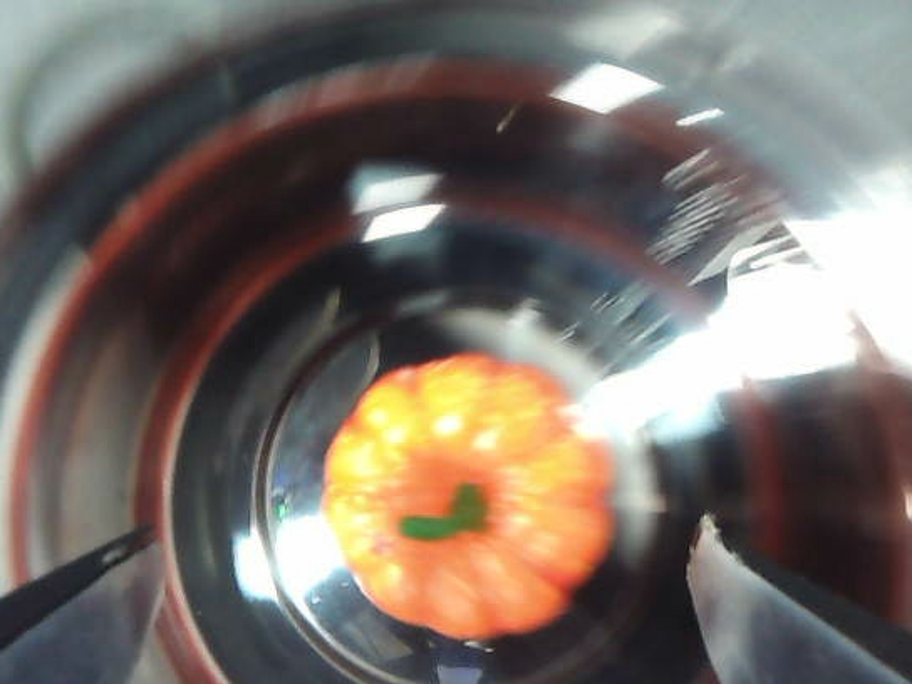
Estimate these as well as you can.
Q1. Hey, how wide's the orange pumpkin?
a. 7.1 centimetres b. 13.0 centimetres
A1. a

Q2. How far off is the orange pumpkin from whoever took this picture?
a. 33.1 centimetres b. 18.6 centimetres
A2. b

